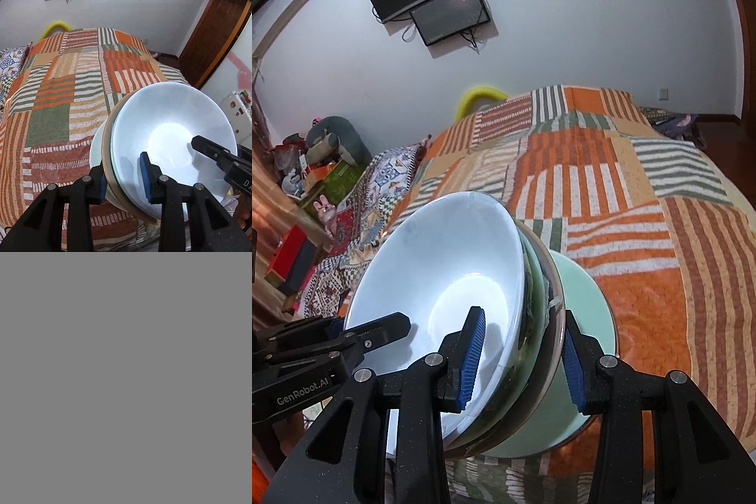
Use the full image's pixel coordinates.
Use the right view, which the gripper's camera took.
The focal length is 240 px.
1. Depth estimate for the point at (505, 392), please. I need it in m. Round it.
0.08 metres
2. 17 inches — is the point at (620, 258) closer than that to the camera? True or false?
true
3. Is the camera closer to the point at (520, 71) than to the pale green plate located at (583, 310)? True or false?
false
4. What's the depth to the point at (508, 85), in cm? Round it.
122 centimetres
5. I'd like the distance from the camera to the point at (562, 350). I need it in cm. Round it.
9 centimetres
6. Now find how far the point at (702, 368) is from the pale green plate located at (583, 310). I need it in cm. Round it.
12 centimetres
